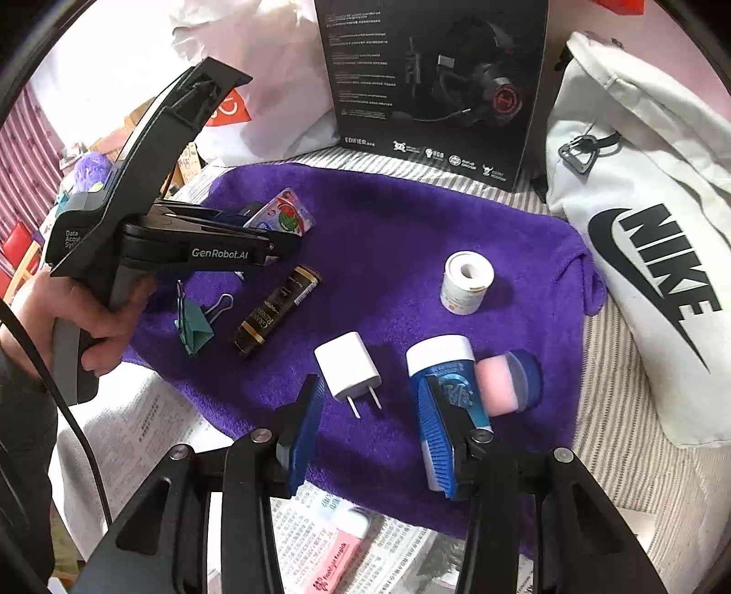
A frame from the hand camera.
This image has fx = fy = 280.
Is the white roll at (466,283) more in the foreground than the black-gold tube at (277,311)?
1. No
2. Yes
2
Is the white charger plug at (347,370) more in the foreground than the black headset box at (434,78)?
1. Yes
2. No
1
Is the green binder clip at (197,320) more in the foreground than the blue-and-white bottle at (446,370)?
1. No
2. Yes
1
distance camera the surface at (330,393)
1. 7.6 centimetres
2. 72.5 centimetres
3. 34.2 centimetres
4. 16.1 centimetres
4
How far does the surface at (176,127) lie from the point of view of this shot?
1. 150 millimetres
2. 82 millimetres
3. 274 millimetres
2
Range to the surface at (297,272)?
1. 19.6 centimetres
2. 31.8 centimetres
1
